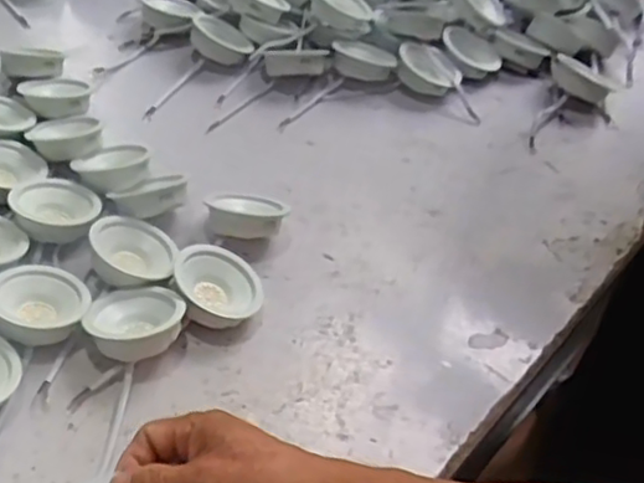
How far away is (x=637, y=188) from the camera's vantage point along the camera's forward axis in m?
0.789

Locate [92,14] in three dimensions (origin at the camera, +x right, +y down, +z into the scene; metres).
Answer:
(-0.277, -0.273, 0.889)

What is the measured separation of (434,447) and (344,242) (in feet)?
0.648

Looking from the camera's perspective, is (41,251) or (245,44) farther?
(245,44)

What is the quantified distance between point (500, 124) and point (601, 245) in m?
0.176

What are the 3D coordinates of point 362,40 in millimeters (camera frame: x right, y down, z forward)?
(41, -220, 854)

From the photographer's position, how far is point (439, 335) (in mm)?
597

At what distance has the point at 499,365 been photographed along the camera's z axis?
0.590m

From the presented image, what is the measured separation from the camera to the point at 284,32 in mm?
836

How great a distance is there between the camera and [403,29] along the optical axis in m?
0.842

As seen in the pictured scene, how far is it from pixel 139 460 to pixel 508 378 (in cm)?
29.3

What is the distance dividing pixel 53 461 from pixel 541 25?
2.362ft

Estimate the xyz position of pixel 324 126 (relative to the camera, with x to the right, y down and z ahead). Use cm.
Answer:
(-0.1, -11.5, 77.0)

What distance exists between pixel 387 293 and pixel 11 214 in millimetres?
307

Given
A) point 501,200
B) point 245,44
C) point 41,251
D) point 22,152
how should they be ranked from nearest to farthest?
point 41,251 < point 22,152 < point 501,200 < point 245,44

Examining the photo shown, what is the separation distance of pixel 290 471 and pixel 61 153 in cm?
37.2

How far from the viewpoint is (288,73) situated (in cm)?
78.7

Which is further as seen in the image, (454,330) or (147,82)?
(147,82)

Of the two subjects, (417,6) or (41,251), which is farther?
(417,6)

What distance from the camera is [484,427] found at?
545mm

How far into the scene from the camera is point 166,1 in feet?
2.773

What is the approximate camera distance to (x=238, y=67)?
805mm

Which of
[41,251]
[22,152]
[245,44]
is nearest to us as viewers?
[41,251]
